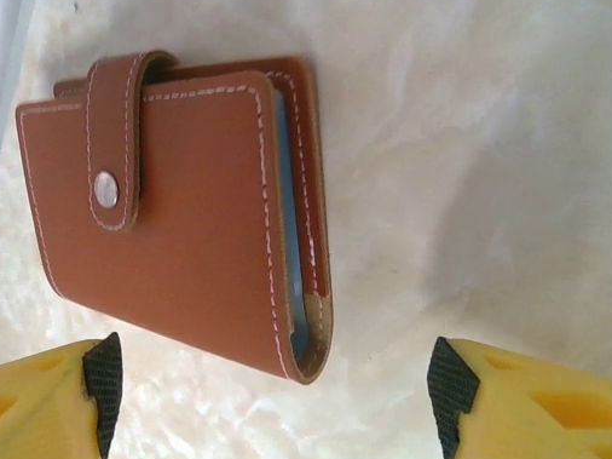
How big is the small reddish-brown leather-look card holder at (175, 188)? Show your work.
Physical size ≈ 7.9 cm
Edges: (162, 52), (184, 342)
Size in pixels = √((184 - 162)² + (342 - 52)²) = 291 px
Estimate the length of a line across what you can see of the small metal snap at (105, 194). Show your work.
Physical size ≈ 1.0 cm
Edges: (105, 171), (105, 207)
Size in pixels = 207 - 171 = 36 px
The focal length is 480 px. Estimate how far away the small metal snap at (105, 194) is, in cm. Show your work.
Depth = focal length · physical size / size in pixels = 480 · 1.0 / 36 = 13.3 cm
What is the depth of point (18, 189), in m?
0.21
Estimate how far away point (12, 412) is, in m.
0.06
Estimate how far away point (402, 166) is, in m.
0.10
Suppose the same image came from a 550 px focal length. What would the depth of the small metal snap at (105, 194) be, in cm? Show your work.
Depth = focal length · physical size / size in pixels = 550 · 1.0 / 36 = 15.3 cm
